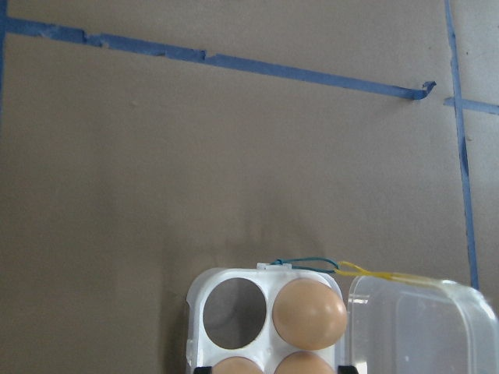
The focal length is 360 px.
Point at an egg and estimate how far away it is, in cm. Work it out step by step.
Pixel: (309, 312)
Edges: (276, 298), (344, 332)
Apparent size = √((344 − 276)² + (332 − 298)²) = 76 px
Actual size ≈ 4.5 cm
Distance from the camera = focal length × actual size / apparent size = 360 × 4.5 / 76 = 21.3 cm
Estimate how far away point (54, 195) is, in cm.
22.0
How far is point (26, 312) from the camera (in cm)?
20.8
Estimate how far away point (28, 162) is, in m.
0.217
